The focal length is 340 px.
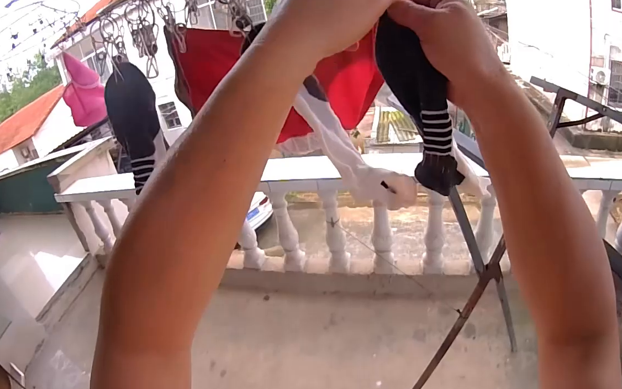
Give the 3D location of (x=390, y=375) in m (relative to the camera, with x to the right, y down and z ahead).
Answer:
(0.367, 0.849, 1.402)

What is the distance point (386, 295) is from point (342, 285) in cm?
25.4

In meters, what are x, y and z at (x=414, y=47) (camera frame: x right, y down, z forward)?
(0.081, -0.119, 0.246)

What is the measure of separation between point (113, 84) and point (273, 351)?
5.293 feet

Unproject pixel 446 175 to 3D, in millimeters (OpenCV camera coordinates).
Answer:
(126, -19, 300)

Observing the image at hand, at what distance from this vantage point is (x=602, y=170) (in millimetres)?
1157

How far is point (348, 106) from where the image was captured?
0.511m

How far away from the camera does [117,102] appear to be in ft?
0.943

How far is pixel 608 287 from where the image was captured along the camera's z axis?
17.7cm

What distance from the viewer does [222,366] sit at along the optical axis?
1555 mm

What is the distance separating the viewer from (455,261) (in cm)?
167.6

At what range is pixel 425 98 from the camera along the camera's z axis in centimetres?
26.0

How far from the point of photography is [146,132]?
0.288m

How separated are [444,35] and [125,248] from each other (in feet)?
0.826

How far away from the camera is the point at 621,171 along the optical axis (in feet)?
3.706
